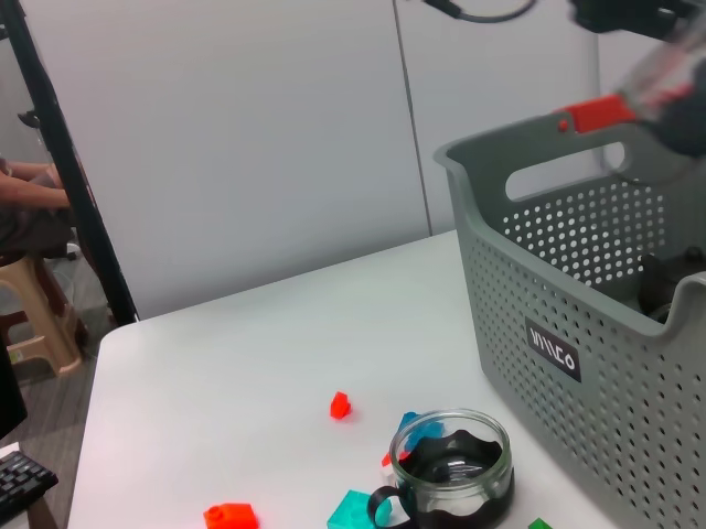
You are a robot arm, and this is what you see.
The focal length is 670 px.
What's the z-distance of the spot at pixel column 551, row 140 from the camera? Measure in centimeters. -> 54.6 cm
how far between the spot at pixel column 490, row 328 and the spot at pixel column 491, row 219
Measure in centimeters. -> 10.2 cm
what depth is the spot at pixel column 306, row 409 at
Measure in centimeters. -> 57.1 cm
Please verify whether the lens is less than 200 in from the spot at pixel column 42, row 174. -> Yep
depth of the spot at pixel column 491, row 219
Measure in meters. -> 0.551 m
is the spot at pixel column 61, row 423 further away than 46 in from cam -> Yep
